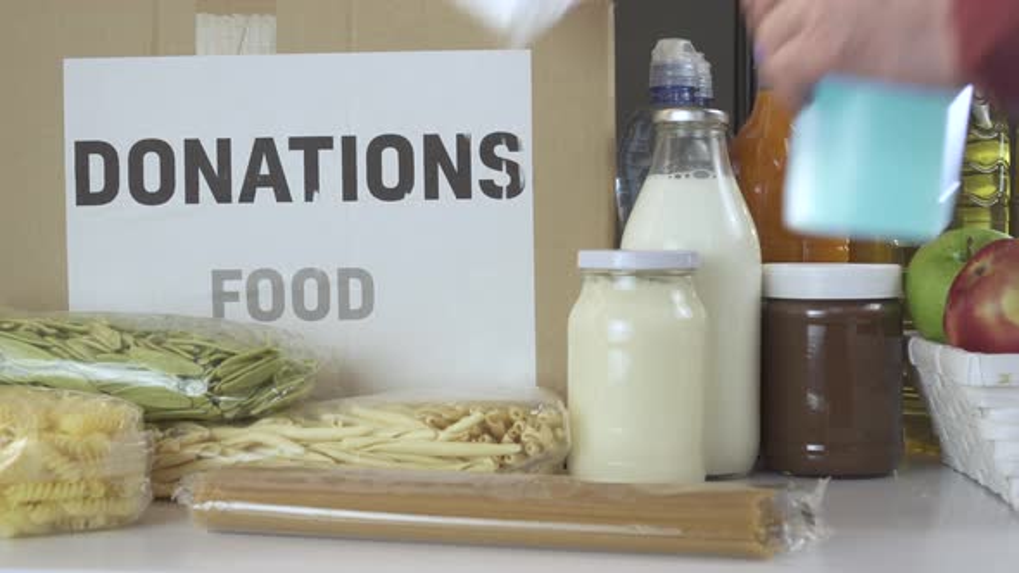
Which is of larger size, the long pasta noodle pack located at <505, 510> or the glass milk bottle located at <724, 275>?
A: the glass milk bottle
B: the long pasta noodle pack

B

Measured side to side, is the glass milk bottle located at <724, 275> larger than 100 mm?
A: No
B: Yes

A

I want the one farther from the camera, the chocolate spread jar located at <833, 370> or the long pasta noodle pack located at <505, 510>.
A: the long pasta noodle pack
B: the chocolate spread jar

B

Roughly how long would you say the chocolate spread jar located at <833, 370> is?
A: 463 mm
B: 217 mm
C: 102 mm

C

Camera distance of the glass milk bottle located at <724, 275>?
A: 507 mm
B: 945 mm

B

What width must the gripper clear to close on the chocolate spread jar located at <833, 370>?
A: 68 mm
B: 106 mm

A

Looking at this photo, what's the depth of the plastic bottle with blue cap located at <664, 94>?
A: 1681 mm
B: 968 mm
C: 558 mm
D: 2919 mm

B

